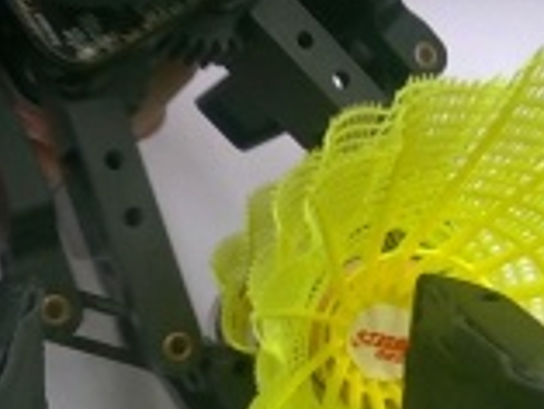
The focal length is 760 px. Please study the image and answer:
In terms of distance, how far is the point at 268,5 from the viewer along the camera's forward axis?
0.15 metres

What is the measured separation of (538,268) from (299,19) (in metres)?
0.06

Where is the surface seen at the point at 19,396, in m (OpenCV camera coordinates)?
(-0.028, 0.021, 0.078)

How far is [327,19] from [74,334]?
8.3cm

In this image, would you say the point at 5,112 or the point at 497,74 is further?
the point at 497,74

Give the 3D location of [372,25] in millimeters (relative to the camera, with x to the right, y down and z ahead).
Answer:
(19, -35, 159)

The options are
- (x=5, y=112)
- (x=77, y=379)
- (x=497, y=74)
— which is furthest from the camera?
(x=497, y=74)

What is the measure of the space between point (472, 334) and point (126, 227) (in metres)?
0.06

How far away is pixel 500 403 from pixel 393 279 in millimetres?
61

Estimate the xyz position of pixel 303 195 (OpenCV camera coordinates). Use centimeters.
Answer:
(0.4, -0.1, 9.8)

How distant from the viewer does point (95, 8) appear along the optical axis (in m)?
0.12

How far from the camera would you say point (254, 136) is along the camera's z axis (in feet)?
0.66

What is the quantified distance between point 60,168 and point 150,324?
1.27 inches

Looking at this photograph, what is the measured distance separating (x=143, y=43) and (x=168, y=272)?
0.131 ft

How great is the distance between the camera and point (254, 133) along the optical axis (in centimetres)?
20.2

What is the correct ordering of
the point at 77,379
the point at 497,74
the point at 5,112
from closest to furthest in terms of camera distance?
the point at 5,112, the point at 77,379, the point at 497,74

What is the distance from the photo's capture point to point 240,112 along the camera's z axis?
0.20m

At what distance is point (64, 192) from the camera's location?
5.23 inches

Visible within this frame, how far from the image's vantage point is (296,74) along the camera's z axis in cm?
15.2

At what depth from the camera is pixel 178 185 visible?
0.24 meters

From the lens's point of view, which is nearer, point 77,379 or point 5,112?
point 5,112

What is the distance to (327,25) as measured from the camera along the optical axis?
16.4cm
